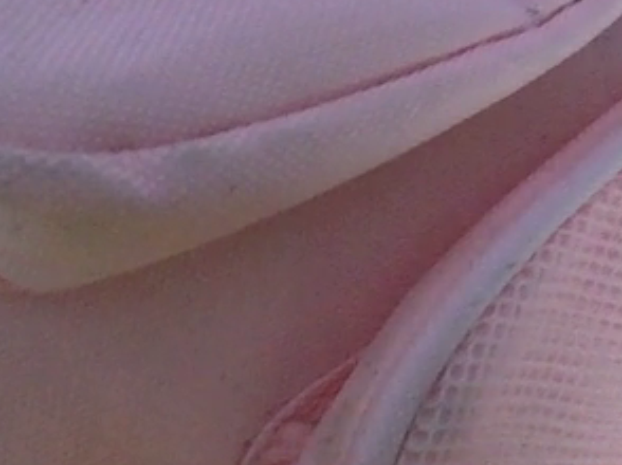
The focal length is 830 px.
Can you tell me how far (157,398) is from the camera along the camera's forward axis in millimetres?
91

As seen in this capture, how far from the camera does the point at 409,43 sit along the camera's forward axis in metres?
0.092

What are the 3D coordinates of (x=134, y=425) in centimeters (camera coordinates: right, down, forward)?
(-1.9, 2.1, 9.0)

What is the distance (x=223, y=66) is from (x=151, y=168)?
0.042ft

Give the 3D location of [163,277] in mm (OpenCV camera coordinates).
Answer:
(-16, 5, 91)

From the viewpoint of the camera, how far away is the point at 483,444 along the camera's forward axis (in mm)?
90

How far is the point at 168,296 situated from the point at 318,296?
0.018 m

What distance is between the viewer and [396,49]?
0.299 feet

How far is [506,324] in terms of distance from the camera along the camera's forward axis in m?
0.092

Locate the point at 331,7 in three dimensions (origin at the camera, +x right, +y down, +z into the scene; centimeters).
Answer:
(0.2, -2.4, 8.9)

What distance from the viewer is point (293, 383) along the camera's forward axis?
0.098m

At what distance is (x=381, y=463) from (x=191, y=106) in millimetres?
41

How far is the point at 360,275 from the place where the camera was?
10.2 centimetres

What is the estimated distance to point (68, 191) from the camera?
0.075 m

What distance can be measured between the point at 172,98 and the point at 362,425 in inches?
1.49

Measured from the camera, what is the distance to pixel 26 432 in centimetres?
8.6

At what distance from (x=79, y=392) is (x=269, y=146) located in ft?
0.107
